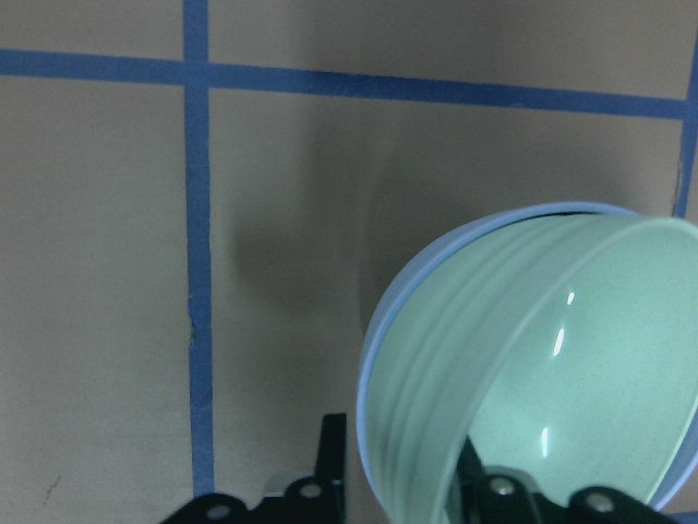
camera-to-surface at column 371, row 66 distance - 21.9cm
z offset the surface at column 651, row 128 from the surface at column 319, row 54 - 3.4cm
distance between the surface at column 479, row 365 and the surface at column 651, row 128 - 18.8cm
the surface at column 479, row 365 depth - 13.1cm
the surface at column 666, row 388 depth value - 21.1cm
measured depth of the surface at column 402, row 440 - 14.4cm
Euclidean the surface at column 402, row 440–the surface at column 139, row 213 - 14.6cm
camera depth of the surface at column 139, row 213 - 21.5cm
